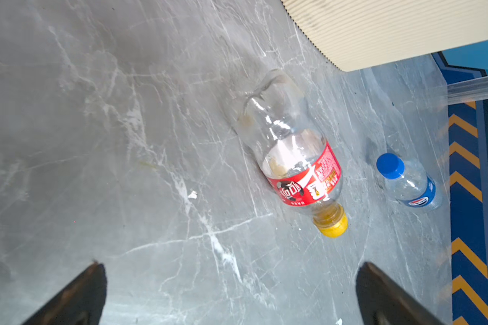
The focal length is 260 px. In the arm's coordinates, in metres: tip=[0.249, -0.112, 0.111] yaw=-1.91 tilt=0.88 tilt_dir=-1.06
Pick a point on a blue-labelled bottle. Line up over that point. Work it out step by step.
Blue-labelled bottle: at (410, 188)
Where the gripper would land: (134, 233)
Error right in the picture ≈ 0.361 m
Error up in the picture ≈ 0.018 m
Picture right, in the arm's axes = (cos(yaw), sin(yaw)) = (cos(-1.91), sin(-1.91)) = (-0.333, -0.943)
Picture up, in the arm's axes = (-sin(yaw), cos(yaw)) = (0.943, -0.333)
Move = error right × picture right + error up × picture up = 0.361 × (-0.333, -0.943) + 0.018 × (0.943, -0.333) = (-0.103, -0.346) m
New position = tip + move = (0.249, -0.112) + (-0.103, -0.346) = (0.146, -0.458) m
Length of the move = √((-0.103)² + (-0.346)²) = 0.361 m
Lined up before the move (within 0.02 m)? 0.361 ≥ 0.02, so no
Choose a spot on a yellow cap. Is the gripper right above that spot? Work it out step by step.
Yellow cap: at (334, 230)
Where the gripper would land: (134, 233)
Error right in the picture ≈ 0.172 m
Error up in the picture ≈ -0.013 m
Picture right, in the arm's axes = (cos(yaw), sin(yaw)) = (cos(-1.91), sin(-1.91)) = (-0.333, -0.943)
Picture up, in the arm's axes = (-sin(yaw), cos(yaw)) = (0.943, -0.333)
Move = error right × picture right + error up × picture up = 0.172 × (-0.333, -0.943) + (-0.013) × (0.943, -0.333) = (-0.070, -0.158) m
New position = tip + move = (0.249, -0.112) + (-0.070, -0.158) = (0.179, -0.270) m
Length of the move = √((-0.070)² + (-0.158)²) = 0.173 m
Lined up (within 0.02 m)? 0.173 ≥ 0.02, so no
